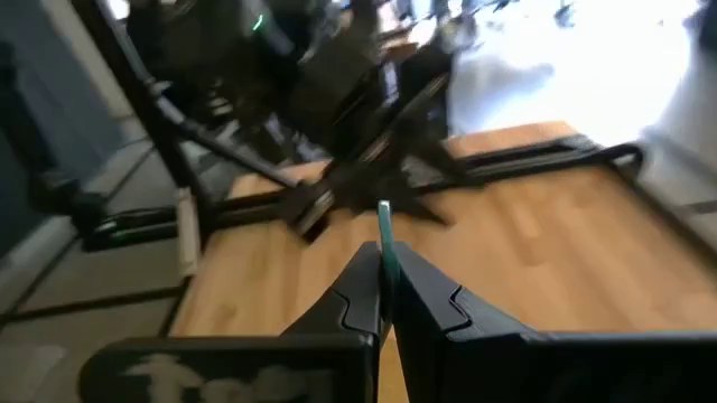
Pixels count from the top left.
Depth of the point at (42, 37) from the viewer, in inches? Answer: 117.1
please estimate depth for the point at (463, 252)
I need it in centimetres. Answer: 54.4
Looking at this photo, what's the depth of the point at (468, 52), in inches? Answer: 147.3
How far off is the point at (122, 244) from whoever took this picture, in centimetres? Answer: 73.8
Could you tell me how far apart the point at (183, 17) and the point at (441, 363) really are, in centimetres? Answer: 25.5
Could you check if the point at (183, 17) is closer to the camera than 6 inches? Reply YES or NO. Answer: NO
